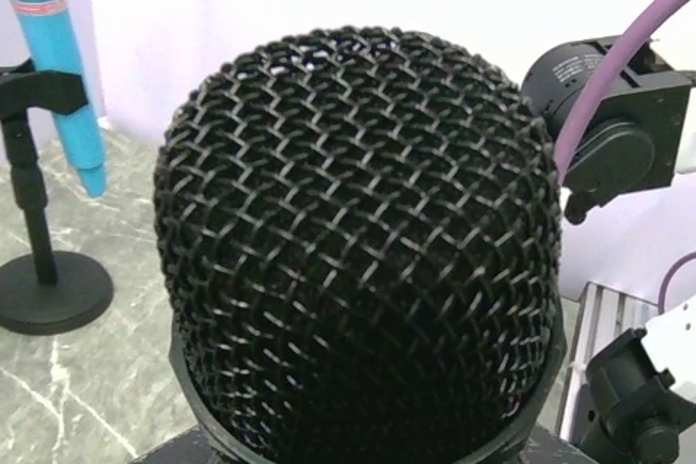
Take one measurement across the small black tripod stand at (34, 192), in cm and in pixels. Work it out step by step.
Physical span ≈ 23.4 cm
Endpoints: (18, 66), (54, 334)
Span in pixels = sqrt((54 - 18)^2 + (334 - 66)^2) = 270 px
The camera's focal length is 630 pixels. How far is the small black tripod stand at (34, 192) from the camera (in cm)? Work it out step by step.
Distance from the camera = focal length * physical span / span in pixels = 630 * 23.4 / 270 = 54.6 cm
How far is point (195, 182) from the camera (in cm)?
6.6
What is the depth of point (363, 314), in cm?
6.2
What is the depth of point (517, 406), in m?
0.080
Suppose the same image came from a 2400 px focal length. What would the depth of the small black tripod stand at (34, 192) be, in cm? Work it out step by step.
Distance from the camera = focal length * physical span / span in pixels = 2400 * 23.4 / 270 = 208.0 cm
